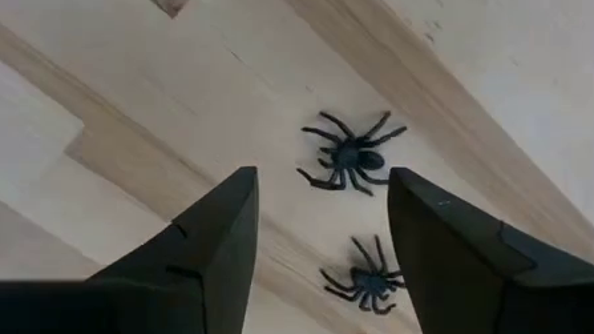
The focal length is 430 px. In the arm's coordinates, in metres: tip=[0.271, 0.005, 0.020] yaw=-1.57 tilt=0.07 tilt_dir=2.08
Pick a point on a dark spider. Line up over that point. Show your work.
Dark spider: pixel (355, 160)
Going straight down, the gripper lands at: (332, 144)
Error right in the picture: about 0.007 m
Error up in the picture: about -0.006 m
Picture right, in the arm's axes = (cos(yaw), sin(yaw)) = (cos(-1.57), sin(-1.57)) = (0.001, -1.000)
Picture up, in the arm's axes = (-sin(yaw), cos(yaw)) = (1.000, 0.001)
Move = error right * picture right + error up * picture up = 0.007 * (0.001, -1.000) + (-0.006) * (1.000, 0.001) = (-0.006, -0.007) m
Target = tip + move = (0.271, 0.005) + (-0.006, -0.007) = (0.265, -0.002) m
Length of the move = sqrt((-0.006)^2 + (-0.007)^2) = 0.009 m
Lined up to begin with (within 0.02 m)? 0.009 < 0.02, so yes
